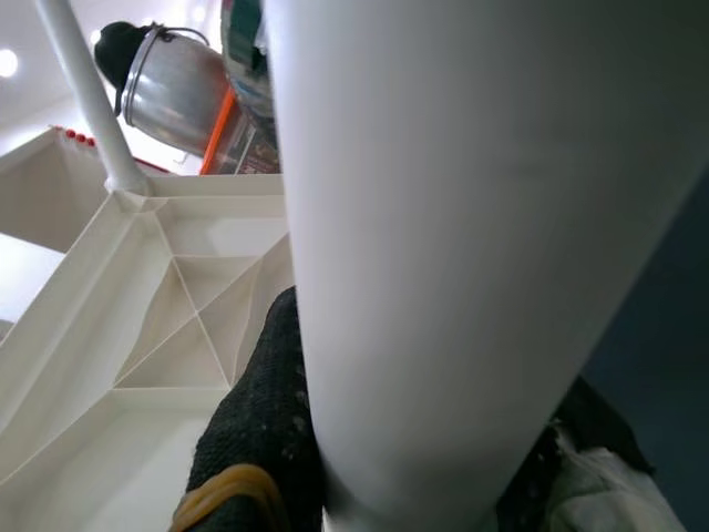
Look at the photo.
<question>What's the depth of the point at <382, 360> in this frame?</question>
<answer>Relative to the camera, the point at <382, 360> sits at a depth of 0.066 meters.</answer>
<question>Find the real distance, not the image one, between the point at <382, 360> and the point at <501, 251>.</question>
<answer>The actual distance between the point at <382, 360> and the point at <501, 251> is close to 0.023 meters.</answer>
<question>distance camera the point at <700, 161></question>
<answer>Judging by eye, the point at <700, 161> is 0.061 meters from the camera.</answer>
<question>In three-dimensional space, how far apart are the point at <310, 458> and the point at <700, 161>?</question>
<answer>Between the point at <310, 458> and the point at <700, 161>, the distance is 0.067 meters.</answer>
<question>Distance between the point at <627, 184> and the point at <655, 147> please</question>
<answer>The vector from the point at <627, 184> to the point at <655, 147> has a length of 0.006 meters.</answer>
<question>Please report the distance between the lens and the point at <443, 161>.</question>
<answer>Looking through the camera, the point at <443, 161> is about 0.059 meters away.</answer>
